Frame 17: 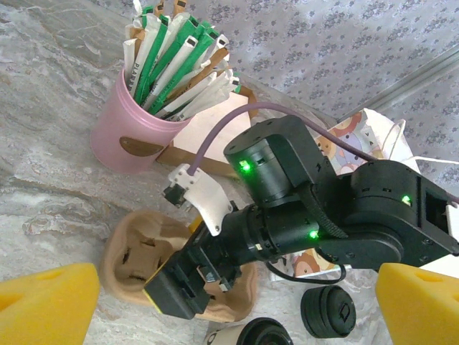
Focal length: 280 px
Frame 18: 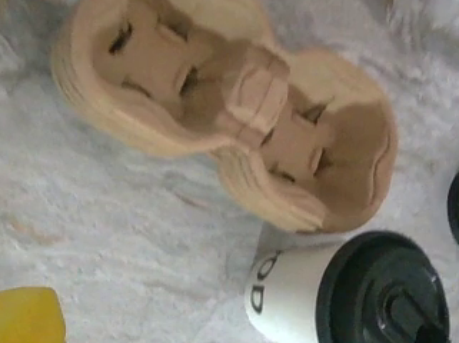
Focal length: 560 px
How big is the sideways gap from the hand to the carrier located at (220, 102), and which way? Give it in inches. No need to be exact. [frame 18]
left 2
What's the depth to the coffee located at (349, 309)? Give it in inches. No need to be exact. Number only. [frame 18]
11
